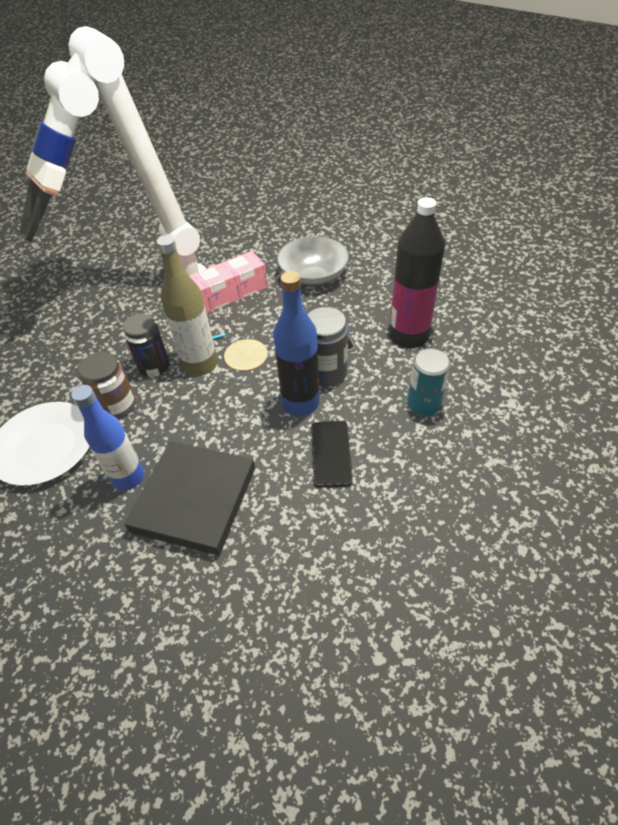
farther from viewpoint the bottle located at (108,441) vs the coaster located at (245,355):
the coaster
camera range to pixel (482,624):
80.3 cm
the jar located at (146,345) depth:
107.4 cm
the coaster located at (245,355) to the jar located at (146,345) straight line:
21.0 cm
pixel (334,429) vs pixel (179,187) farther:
pixel (179,187)
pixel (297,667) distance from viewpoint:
77.6 cm
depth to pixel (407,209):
151.6 cm
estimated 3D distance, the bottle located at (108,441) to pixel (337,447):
39.7 cm
